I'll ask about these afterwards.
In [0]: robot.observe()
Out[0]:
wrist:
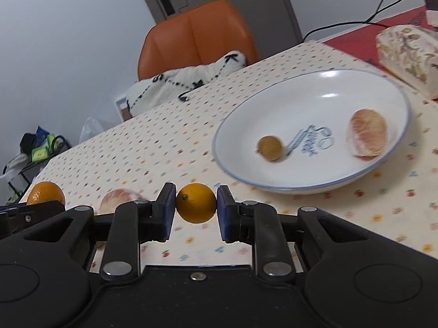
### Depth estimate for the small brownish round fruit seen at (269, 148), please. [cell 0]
26.7 centimetres.

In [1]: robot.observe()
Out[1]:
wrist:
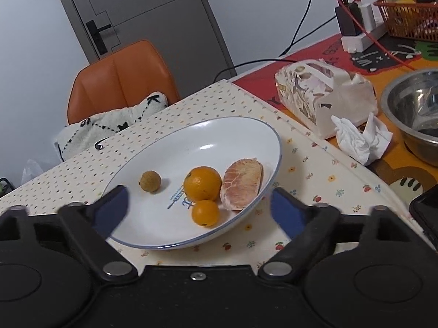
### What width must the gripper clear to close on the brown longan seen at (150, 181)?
2.7 centimetres.

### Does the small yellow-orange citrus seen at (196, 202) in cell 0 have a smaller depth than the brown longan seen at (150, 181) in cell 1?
Yes.

